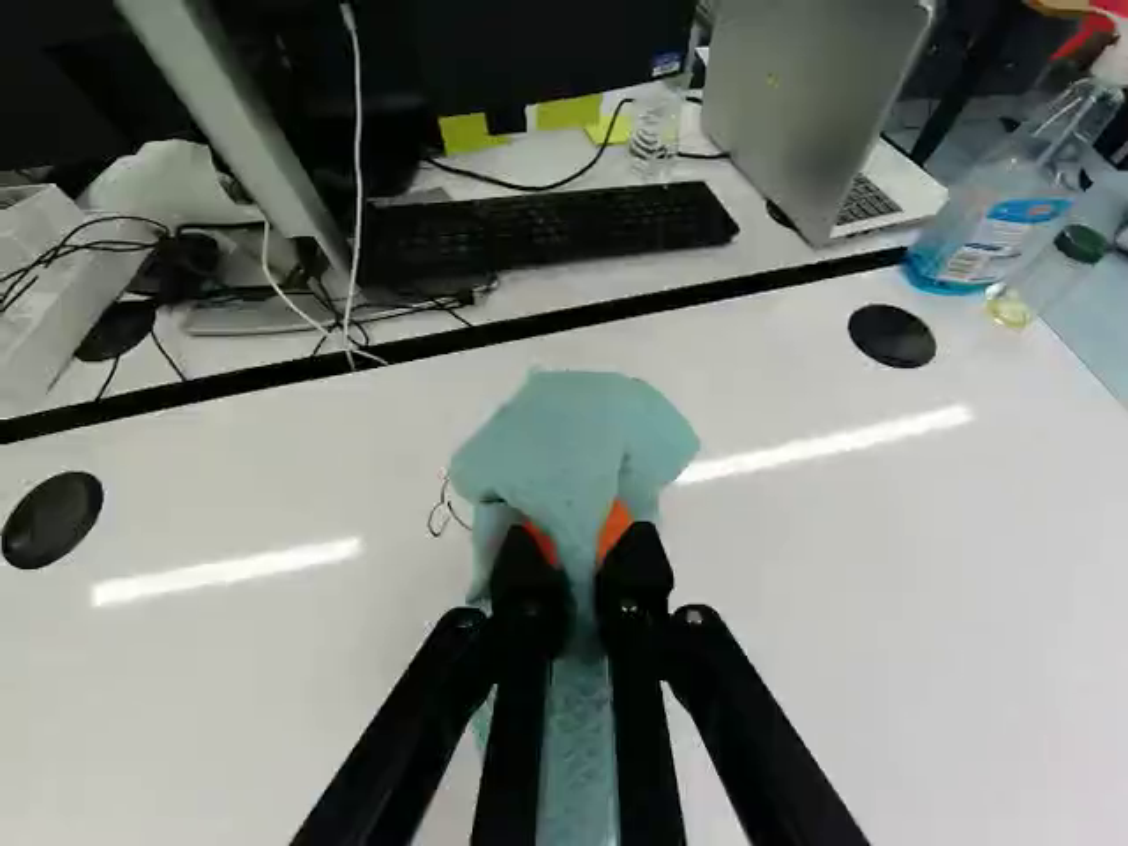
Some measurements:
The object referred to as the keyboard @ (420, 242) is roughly 0.436 meters long.
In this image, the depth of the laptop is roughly 0.450 meters.
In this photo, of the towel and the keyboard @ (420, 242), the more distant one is the keyboard.
